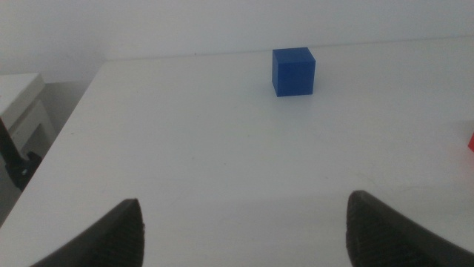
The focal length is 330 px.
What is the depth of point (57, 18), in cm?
56.0
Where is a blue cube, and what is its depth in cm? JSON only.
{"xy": [294, 71], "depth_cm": 44.3}
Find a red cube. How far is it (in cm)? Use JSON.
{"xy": [472, 141], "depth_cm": 35.7}
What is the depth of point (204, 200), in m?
0.32
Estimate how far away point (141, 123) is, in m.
0.44
